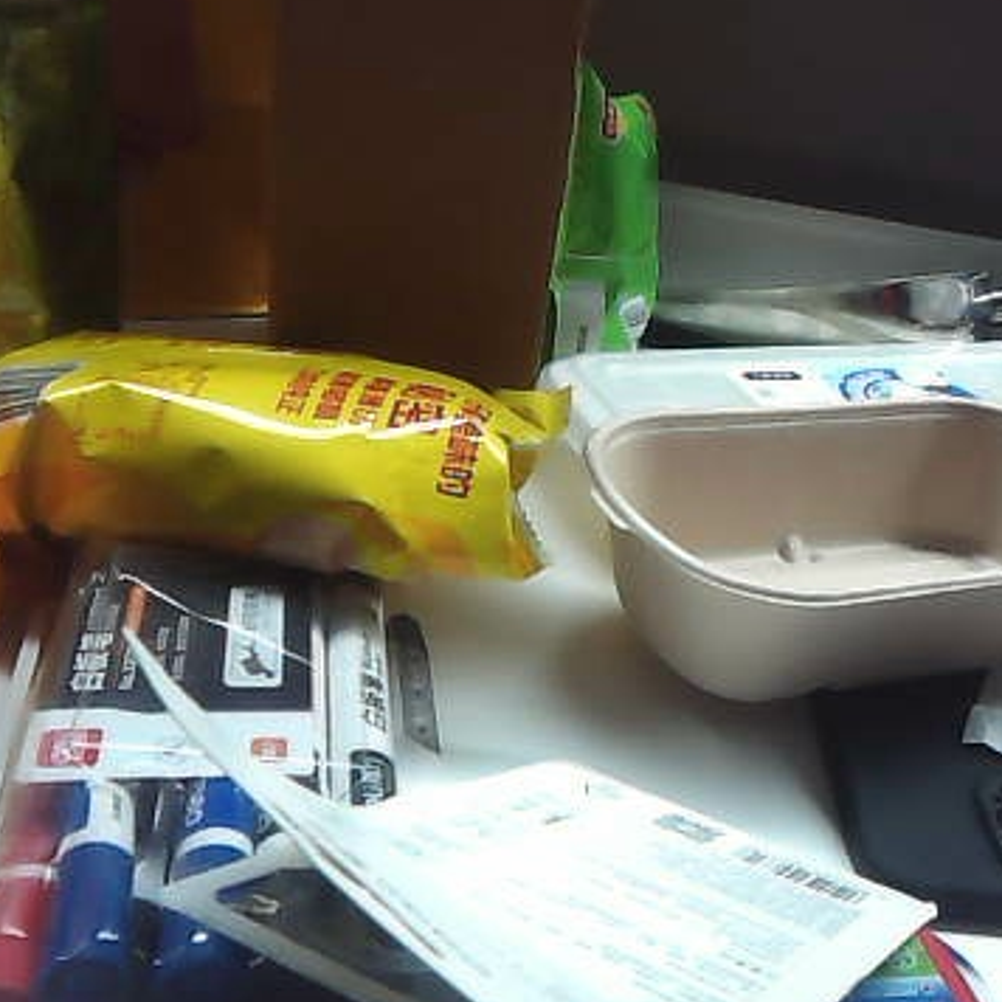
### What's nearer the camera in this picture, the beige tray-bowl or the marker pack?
Should be the marker pack.

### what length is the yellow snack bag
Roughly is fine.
13 centimeters or so.

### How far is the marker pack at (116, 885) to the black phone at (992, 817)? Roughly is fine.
Estimated: 22 centimeters.

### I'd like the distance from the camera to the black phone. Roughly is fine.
Roughly 34 centimeters.

